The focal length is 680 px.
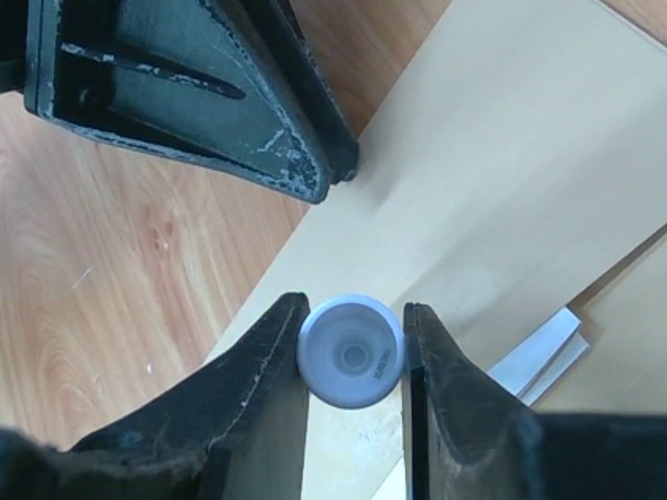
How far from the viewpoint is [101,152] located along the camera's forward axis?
12.89 inches

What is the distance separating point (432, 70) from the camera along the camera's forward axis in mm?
197

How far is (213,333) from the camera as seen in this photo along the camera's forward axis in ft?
0.850

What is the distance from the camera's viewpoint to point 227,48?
18.2cm

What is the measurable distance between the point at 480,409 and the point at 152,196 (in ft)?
0.771

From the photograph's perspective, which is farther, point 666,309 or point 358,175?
point 358,175

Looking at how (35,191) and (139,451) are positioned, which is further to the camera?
(35,191)

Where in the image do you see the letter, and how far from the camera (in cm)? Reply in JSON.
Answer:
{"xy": [533, 352], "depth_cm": 16.5}

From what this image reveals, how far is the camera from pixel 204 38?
18.4 centimetres

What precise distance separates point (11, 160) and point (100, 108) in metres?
0.229

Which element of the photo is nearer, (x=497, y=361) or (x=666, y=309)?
(x=666, y=309)

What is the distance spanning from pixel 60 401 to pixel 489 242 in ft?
0.799

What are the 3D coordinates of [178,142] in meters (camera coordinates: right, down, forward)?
(-0.044, -0.031, 0.199)

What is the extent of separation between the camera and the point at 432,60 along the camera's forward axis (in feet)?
0.648

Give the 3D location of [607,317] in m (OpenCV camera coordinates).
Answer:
(0.065, 0.016, 0.157)

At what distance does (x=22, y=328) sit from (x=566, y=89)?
31.2 cm

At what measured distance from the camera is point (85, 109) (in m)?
0.197

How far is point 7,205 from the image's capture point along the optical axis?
395mm
